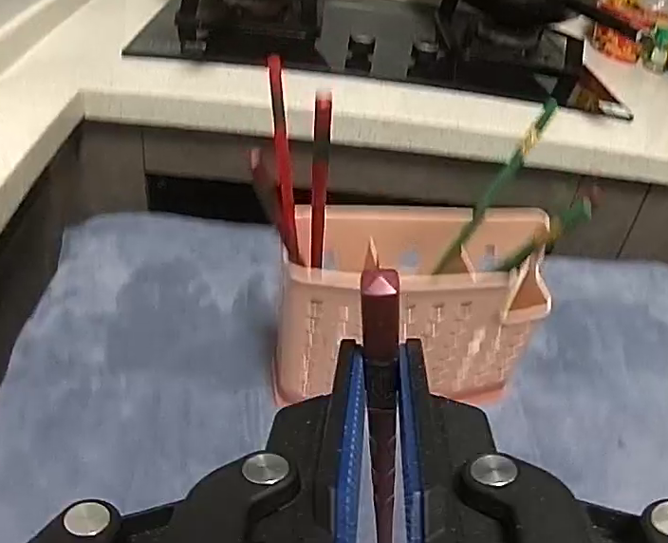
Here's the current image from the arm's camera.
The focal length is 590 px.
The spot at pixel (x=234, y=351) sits 46.5 centimetres from the camera.
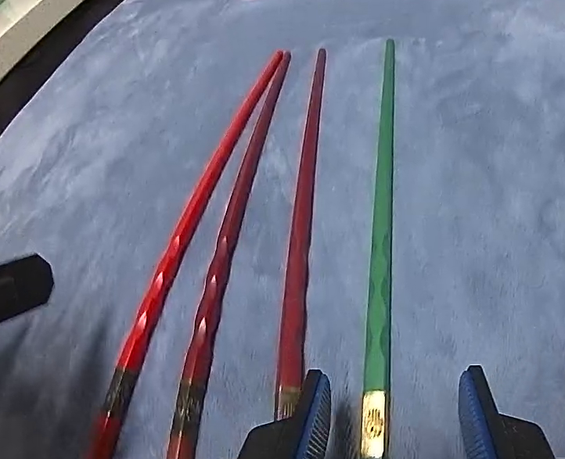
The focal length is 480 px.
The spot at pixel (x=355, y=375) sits 14.5 centimetres from the camera.
